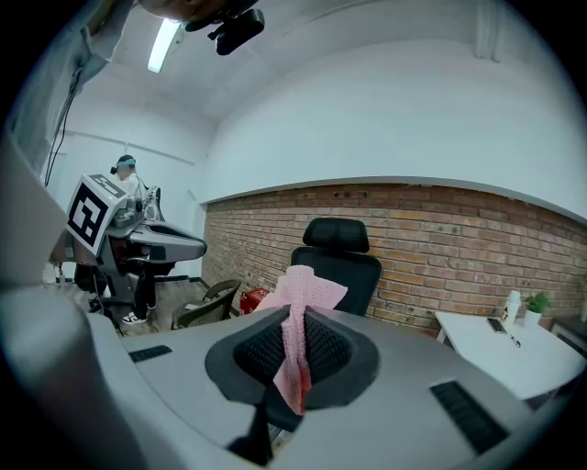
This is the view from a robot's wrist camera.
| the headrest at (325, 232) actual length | 38.7 centimetres |
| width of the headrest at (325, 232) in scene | 19.5 centimetres |
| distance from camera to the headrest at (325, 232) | 85.8 centimetres |
